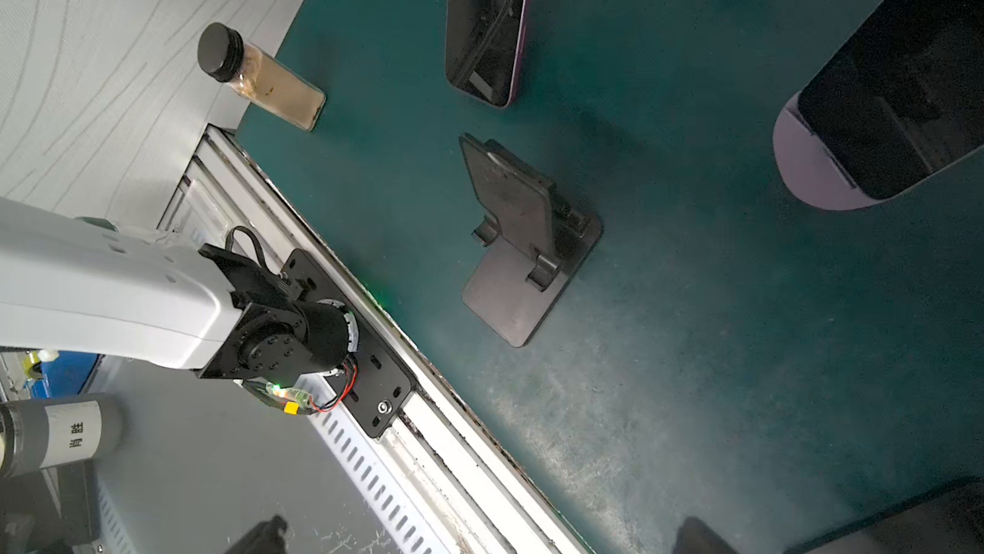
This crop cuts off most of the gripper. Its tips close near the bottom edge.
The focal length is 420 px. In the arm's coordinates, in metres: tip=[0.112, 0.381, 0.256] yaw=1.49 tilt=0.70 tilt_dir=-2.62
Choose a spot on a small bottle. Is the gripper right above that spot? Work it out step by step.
Small bottle: pixel (233, 60)
Going straight down, the gripper lands at: (615, 413)
Error right in the picture ≈ -0.295 m
Error up in the picture ≈ 0.277 m
Picture right, in the arm's axes = (cos(yaw), sin(yaw)) = (cos(1.49), sin(1.49)) = (0.081, 0.997)
Picture up, in the arm's axes = (-sin(yaw), cos(yaw)) = (-0.997, 0.081)
Move = error right × picture right + error up × picture up = -0.295 × (0.081, 0.997) + 0.277 × (-0.997, 0.081) = (-0.300, -0.272) m
Target = tip + move = (0.112, 0.381) + (-0.300, -0.272) = (-0.188, 0.109) m
Distance to move = √((-0.300)² + (-0.272)²) = 0.405 m
Lined up (within 0.02 m)? 0.405 ≥ 0.02, so no
